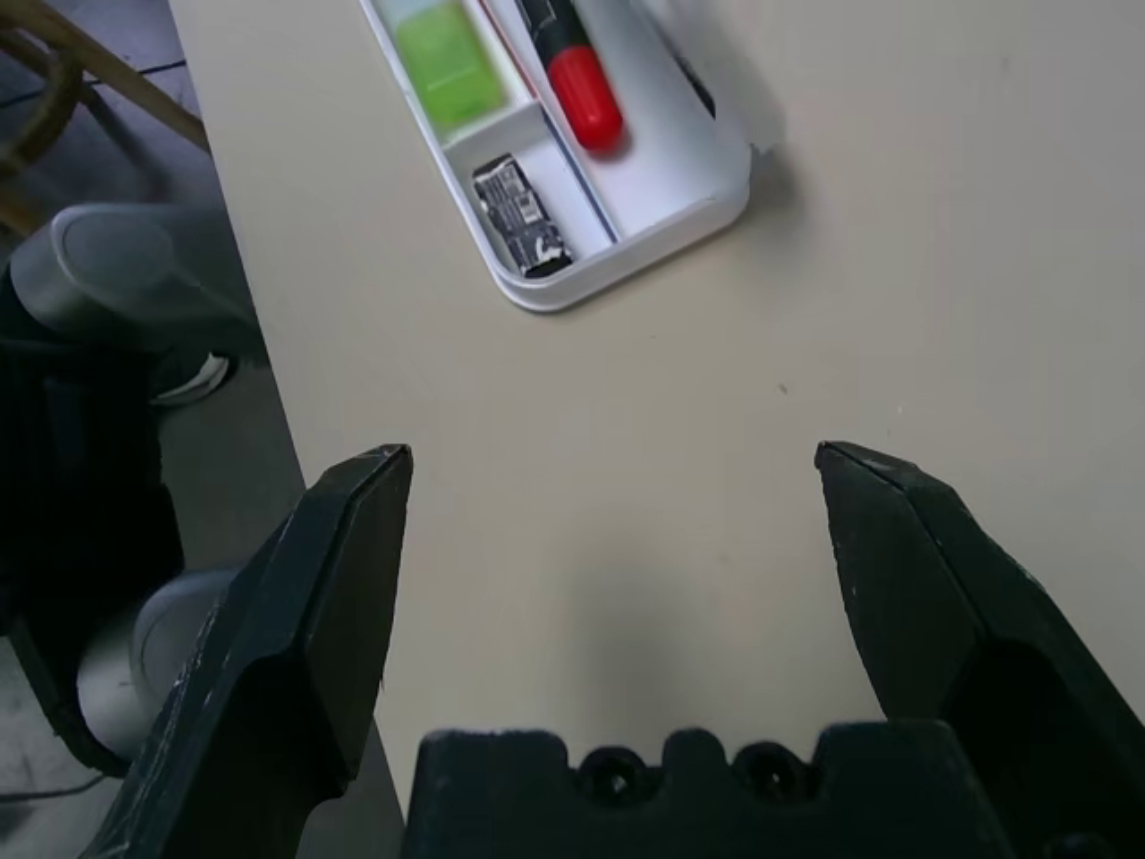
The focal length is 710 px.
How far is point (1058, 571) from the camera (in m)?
0.178
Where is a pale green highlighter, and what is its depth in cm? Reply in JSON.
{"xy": [448, 63], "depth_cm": 23.5}
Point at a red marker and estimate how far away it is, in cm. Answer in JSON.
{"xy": [578, 79], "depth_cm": 22.6}
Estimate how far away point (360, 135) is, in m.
0.252
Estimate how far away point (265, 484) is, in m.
1.086
